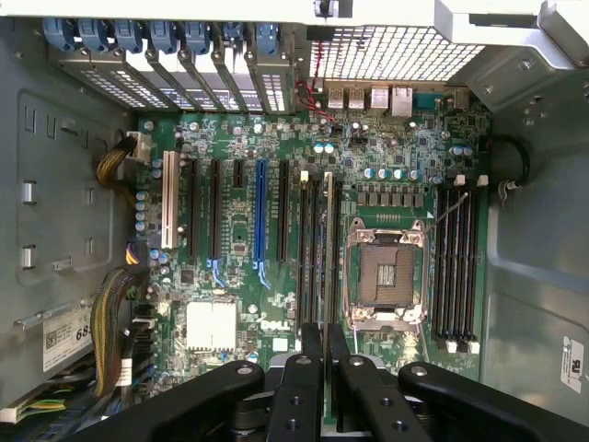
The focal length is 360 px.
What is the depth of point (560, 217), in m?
0.240
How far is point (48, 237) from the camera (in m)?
0.228
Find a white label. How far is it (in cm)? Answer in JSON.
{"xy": [571, 370], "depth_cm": 22.3}
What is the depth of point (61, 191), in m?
0.238
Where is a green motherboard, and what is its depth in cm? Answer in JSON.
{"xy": [389, 165], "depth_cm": 32.8}
